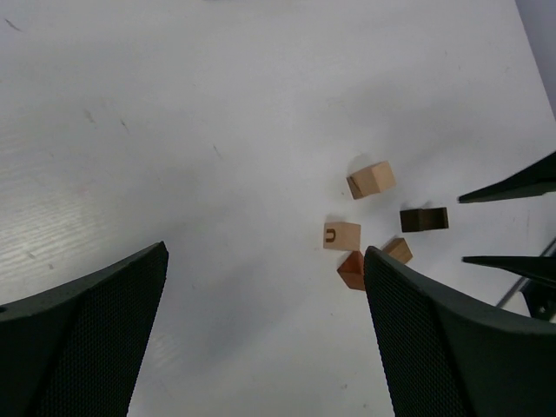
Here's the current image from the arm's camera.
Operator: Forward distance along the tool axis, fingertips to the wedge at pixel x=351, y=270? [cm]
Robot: 11.3 cm
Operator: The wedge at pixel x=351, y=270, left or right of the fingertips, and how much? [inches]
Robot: Right 3.5 in
